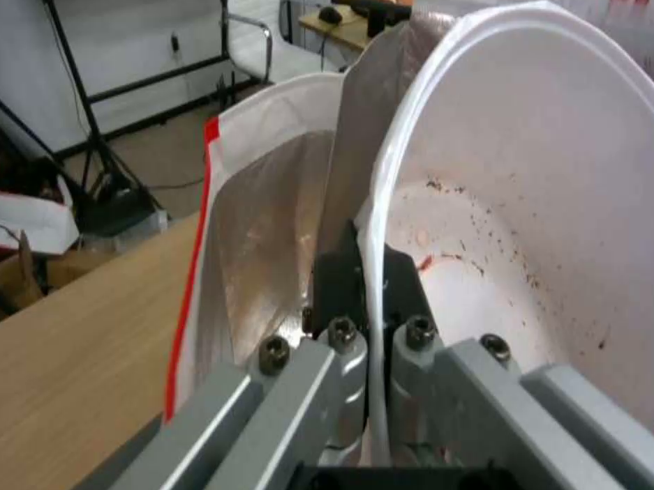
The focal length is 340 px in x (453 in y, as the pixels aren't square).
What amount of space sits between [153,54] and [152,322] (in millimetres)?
2671

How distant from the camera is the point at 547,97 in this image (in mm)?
197

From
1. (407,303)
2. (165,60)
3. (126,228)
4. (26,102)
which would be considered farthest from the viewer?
(165,60)

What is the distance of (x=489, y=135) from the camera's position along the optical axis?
0.21 m

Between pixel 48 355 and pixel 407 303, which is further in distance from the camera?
pixel 48 355

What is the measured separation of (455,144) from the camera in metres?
0.21

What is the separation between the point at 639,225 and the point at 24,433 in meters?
0.58

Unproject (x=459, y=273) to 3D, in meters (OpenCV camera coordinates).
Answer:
(0.089, 0.014, 0.228)

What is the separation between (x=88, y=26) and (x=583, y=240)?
9.563ft

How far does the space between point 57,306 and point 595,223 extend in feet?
2.08

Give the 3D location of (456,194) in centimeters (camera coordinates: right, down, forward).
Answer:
(8.9, -2.6, 23.2)

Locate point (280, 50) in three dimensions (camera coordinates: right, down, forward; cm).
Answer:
(-31.6, -100.6, 233.5)

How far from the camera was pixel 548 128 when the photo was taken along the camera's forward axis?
0.21 metres

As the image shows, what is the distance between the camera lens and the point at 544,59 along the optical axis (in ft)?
0.60

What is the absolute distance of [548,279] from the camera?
236 mm

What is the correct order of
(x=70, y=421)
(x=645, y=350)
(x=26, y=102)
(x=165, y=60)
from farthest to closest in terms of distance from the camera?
(x=165, y=60) → (x=26, y=102) → (x=70, y=421) → (x=645, y=350)

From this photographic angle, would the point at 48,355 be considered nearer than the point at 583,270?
No

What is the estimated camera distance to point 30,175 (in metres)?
1.97

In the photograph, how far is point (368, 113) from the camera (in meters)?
0.27

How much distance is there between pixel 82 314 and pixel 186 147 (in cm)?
227.0

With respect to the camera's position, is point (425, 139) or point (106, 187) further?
point (106, 187)

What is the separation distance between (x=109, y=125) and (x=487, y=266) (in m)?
2.95

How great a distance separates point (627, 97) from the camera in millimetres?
184
